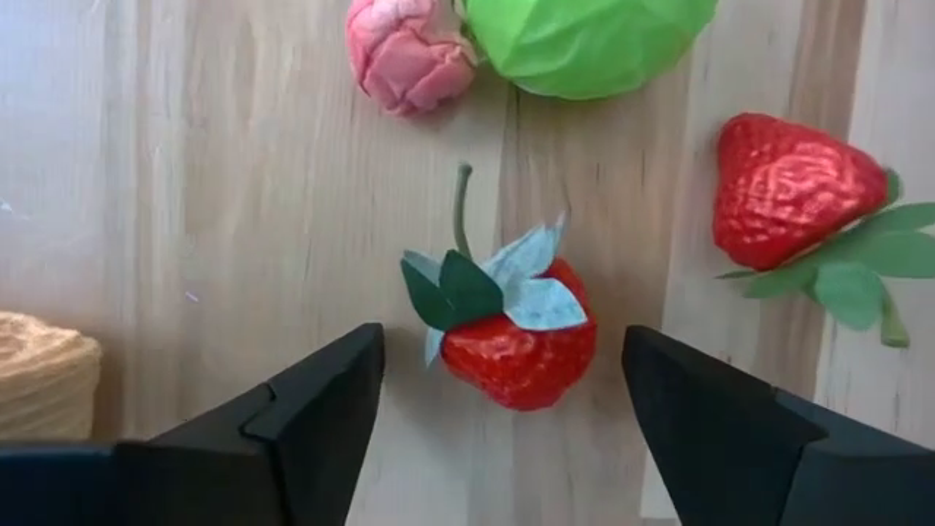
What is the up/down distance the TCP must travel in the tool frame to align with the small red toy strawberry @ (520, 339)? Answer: up by 1.6 cm
